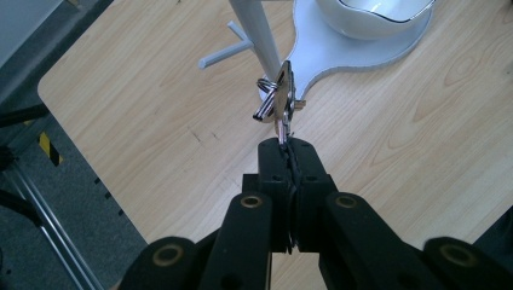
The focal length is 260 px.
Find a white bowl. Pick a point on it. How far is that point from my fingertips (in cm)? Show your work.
Where the fingertips would meet: at (279, 162), depth ≈ 11.4 cm
White bowl: at (365, 19), depth ≈ 25.6 cm
Forward = object depth - fingertip depth = 25.6 - 11.4 = 14.2 cm
Right of the fingertips ≈ 9.7 cm
Down from the fingertips ≈ -13.1 cm
Distance = sqrt(forward^2 + right^2 + down^2) = sqrt(14.2^2 + 9.7^2 + (-13.1)^2) = 21.6 cm
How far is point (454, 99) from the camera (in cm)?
30.2
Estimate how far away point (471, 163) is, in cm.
28.8
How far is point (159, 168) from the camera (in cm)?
36.7
